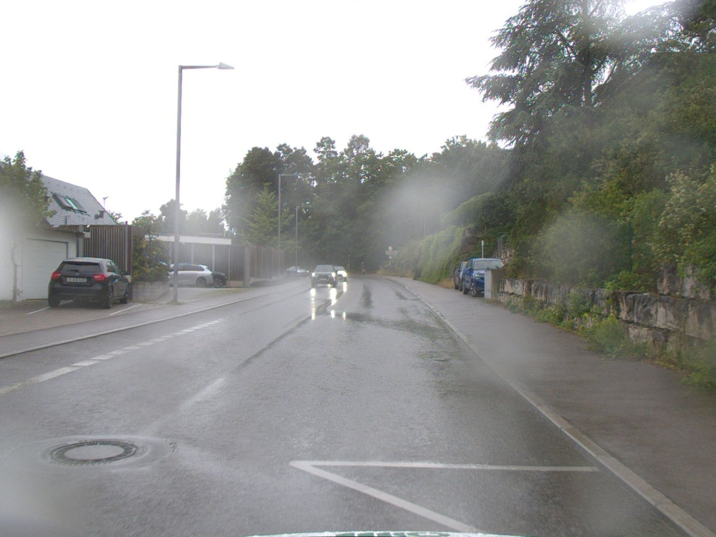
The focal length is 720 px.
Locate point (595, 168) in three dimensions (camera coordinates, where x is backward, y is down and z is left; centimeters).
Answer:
(-2248, -296, -740)

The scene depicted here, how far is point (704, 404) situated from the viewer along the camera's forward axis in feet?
25.7

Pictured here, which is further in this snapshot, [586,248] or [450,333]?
[450,333]

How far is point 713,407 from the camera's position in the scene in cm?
763

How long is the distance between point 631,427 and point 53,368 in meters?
7.66

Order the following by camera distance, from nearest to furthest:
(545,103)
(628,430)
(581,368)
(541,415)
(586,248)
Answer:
(628,430) → (541,415) → (581,368) → (586,248) → (545,103)

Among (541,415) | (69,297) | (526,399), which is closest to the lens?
(541,415)

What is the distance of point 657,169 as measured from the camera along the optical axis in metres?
18.6

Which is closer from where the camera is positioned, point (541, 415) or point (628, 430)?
point (628, 430)

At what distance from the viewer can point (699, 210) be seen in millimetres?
10502

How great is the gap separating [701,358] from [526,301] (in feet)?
38.7

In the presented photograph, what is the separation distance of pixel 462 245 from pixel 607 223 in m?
30.2

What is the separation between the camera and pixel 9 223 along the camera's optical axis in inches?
835

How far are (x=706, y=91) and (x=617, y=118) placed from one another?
4717 millimetres

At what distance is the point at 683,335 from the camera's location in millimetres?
10373

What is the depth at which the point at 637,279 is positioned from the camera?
1456 centimetres

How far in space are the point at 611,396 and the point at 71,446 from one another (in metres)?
5.82

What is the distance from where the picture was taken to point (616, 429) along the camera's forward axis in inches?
266

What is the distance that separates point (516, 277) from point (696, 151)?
9608mm

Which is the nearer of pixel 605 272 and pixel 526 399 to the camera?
pixel 526 399

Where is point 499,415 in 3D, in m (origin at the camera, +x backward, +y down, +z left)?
(-7.81, 1.51, -1.53)

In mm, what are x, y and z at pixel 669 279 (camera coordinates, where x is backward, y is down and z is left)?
(-11488, 168, -4944)

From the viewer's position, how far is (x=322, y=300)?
5185cm
